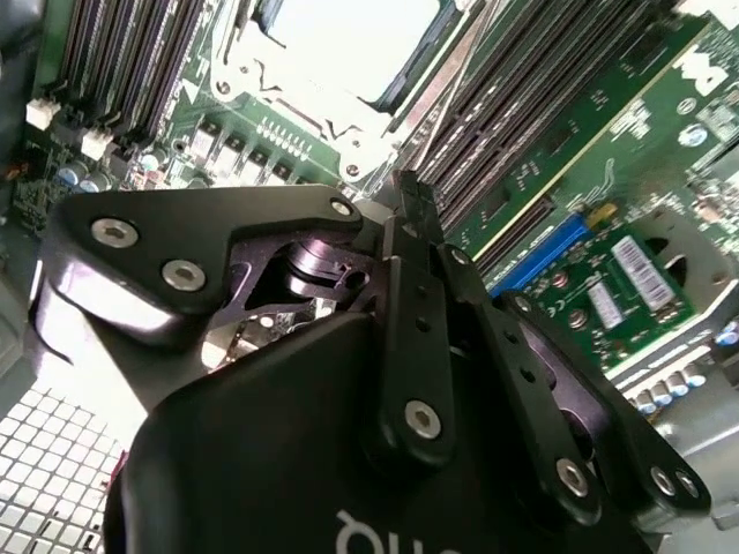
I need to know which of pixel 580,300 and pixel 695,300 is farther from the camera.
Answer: Pixel 580,300.
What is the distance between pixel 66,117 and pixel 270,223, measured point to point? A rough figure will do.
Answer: Around 0.12 m.
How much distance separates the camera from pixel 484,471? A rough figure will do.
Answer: Around 0.07 m.
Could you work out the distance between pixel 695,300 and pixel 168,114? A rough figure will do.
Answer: Around 0.19 m.
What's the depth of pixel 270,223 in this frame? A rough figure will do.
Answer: Around 0.10 m.
